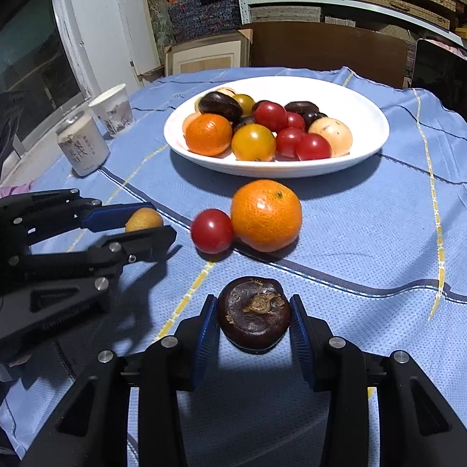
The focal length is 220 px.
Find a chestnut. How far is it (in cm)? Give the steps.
Location: (253, 310)
Edge pixels: (221, 327), (287, 301)
Size in pixels = √((287 - 221)² + (327 - 301)²) = 71 px
Physical size ≈ 3.7 cm
Distance = focal length × physical size / size in pixels = 220 × 3.7 / 71 = 11.5 cm
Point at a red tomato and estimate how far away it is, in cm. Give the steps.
Location: (212, 229)
Edge pixels: (207, 209), (216, 253)
Size in pixels = √((216 - 207)² + (253 - 209)²) = 45 px
Physical size ≈ 3.0 cm
Distance = focal length × physical size / size in pixels = 220 × 3.0 / 45 = 14.7 cm
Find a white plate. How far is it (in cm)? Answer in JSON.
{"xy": [343, 104], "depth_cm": 24.0}
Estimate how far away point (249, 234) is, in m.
0.132
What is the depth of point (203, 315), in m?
0.097
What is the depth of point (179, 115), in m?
0.236
